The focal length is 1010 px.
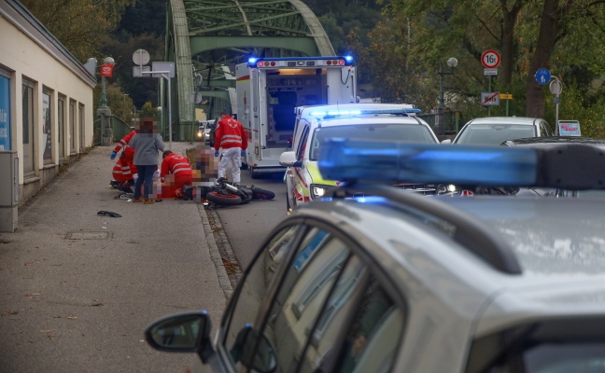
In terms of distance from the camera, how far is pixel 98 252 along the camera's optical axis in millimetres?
12578

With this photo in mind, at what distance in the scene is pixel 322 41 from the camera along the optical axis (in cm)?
5088

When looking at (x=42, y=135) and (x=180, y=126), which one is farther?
(x=180, y=126)

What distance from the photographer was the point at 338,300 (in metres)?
2.46

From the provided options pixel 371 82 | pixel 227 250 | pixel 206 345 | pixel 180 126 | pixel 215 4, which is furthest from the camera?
pixel 371 82

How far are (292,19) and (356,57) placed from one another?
17771 millimetres

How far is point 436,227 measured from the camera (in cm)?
218

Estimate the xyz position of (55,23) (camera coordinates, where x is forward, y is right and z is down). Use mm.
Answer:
(38312, -9339, -6161)

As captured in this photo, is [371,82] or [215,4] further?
[371,82]

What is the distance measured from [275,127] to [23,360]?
20271mm

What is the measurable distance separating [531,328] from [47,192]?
788 inches

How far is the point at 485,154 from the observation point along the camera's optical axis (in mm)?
2439

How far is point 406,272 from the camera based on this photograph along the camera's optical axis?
6.37 ft

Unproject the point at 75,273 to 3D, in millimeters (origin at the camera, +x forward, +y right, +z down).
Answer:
(10875, -2440, 937)

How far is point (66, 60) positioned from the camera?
2723cm

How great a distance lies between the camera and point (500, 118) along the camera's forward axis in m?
20.6

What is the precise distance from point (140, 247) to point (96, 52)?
1628 inches

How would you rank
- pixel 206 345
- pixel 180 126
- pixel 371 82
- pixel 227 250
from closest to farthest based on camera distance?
pixel 206 345 < pixel 227 250 < pixel 180 126 < pixel 371 82

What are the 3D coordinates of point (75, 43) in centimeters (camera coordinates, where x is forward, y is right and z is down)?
(4150, -931, -587)

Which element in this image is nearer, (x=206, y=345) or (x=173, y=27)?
(x=206, y=345)

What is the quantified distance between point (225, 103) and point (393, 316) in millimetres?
65397

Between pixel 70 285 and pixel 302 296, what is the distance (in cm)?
765

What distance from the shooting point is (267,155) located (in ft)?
82.6
